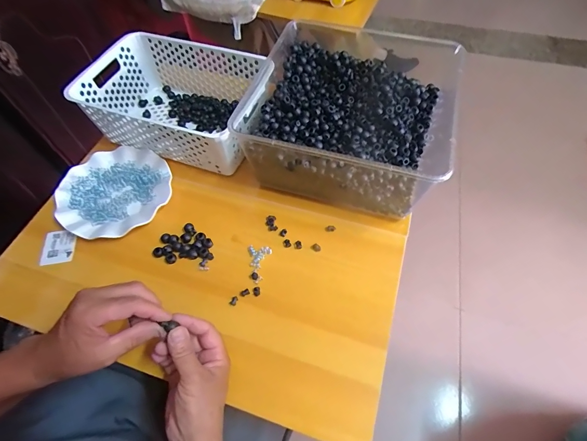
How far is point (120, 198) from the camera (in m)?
0.55
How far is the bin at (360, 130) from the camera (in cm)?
55.1
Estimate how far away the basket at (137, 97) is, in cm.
60.8
